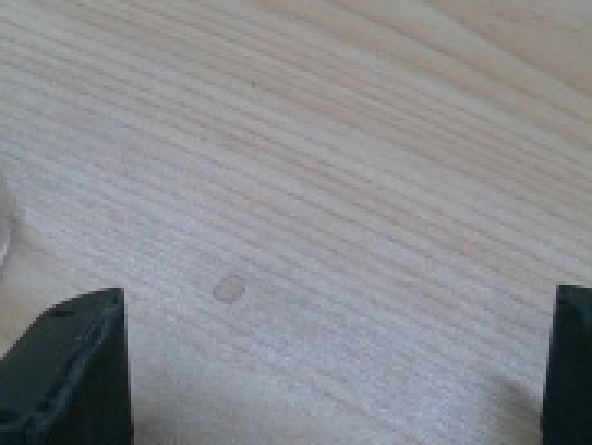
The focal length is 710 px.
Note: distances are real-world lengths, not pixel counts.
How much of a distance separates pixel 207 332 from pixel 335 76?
62 mm

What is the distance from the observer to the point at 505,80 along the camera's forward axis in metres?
0.148

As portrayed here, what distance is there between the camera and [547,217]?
0.418 feet

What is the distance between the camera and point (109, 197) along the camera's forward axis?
0.128 meters

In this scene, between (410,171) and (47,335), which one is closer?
(47,335)

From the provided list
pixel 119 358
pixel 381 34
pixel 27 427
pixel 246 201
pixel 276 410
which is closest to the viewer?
pixel 27 427

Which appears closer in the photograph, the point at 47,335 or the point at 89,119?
the point at 47,335

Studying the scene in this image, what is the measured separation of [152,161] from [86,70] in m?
0.029

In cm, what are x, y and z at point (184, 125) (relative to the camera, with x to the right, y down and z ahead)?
(-2.2, -1.8, 13.9)

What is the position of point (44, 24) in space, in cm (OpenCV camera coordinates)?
(-5.4, -4.2, 15.5)

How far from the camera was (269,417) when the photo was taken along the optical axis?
104mm

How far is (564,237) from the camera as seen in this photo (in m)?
0.125

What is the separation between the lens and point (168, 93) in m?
0.144

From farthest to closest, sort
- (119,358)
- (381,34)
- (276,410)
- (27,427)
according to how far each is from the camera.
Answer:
(381,34) → (276,410) → (119,358) → (27,427)

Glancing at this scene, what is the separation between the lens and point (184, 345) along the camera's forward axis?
11.1cm

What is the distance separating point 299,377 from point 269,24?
82mm

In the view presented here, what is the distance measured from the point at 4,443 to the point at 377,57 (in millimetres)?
114

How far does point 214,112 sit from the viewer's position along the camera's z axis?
141 millimetres

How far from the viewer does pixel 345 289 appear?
0.386 ft

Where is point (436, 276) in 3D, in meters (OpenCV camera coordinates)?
(0.024, 0.009, 0.120)

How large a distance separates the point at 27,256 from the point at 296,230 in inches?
1.82

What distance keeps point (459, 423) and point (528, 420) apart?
10 millimetres

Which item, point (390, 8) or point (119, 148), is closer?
point (119, 148)
